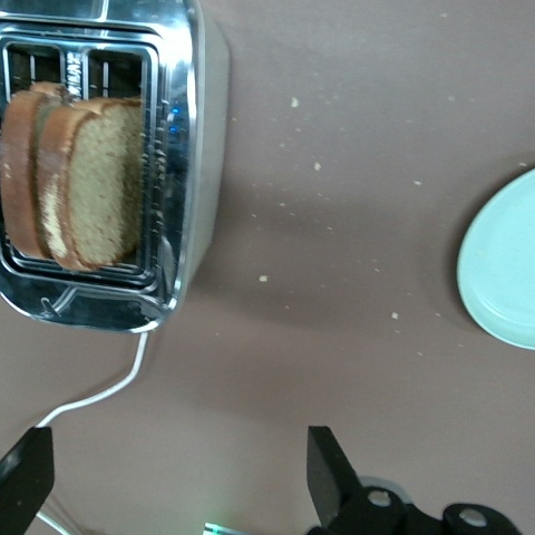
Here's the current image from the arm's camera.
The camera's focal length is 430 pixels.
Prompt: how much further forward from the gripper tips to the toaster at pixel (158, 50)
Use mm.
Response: 103 mm

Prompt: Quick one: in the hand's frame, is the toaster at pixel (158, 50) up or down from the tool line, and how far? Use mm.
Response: up 184 mm

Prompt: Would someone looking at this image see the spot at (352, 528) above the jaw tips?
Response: no

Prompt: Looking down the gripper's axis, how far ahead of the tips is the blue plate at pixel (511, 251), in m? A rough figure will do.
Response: 0.27 m

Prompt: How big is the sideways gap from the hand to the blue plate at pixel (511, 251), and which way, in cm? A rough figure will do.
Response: right 31 cm

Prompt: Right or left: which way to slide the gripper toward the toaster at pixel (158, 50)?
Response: left

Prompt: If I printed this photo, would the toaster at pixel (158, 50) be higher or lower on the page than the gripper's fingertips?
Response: higher

